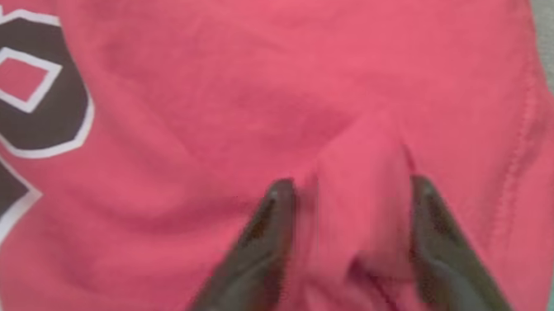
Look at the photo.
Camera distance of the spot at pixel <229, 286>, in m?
0.078 meters
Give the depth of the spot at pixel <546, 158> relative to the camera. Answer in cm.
11.6 centimeters
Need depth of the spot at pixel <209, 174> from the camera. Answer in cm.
11.1 centimeters
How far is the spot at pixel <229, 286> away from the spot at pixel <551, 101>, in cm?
11.6 centimeters
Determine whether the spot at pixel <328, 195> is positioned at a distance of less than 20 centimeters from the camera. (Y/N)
Y
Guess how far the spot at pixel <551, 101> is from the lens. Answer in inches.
4.8 inches
